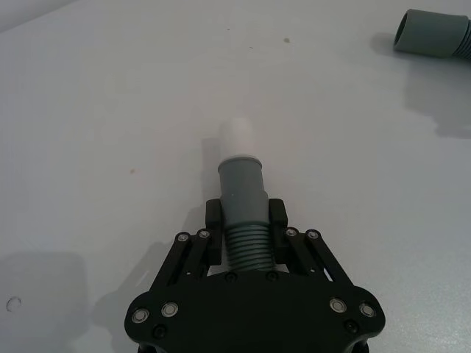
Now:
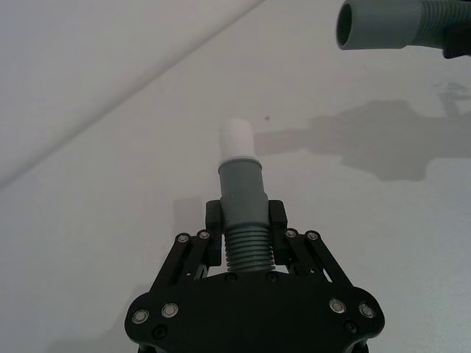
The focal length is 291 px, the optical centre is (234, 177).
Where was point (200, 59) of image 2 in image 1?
out of view
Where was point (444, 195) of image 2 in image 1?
out of view
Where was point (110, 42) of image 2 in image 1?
out of view
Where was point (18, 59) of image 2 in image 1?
out of view
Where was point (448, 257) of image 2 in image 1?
out of view
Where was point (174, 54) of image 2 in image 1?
out of view
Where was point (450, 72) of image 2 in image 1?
out of view
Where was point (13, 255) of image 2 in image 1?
out of view
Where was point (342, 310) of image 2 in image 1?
on the gripper
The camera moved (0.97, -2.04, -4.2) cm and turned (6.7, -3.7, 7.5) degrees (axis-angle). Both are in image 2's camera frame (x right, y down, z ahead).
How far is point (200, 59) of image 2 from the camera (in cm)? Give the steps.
In image 1: out of view, so can't triangulate
Estimated depth ~ 29.1 cm
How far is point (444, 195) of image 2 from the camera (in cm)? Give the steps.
In image 1: out of view, so can't triangulate
Estimated depth ~ 20.6 cm
